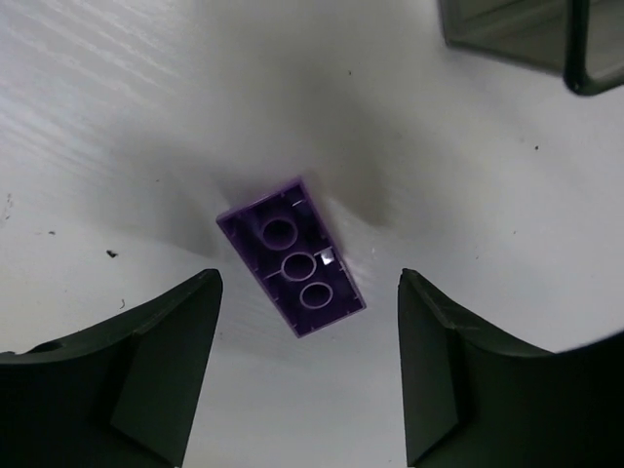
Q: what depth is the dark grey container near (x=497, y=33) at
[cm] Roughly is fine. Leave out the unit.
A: 13
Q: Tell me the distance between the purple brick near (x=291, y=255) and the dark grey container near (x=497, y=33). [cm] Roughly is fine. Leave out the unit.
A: 10
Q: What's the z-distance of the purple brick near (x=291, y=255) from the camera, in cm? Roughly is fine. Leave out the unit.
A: 14
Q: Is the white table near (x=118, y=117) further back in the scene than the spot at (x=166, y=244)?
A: No
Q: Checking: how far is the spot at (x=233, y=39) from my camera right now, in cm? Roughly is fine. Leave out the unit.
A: 12
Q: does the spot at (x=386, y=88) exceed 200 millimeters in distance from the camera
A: No
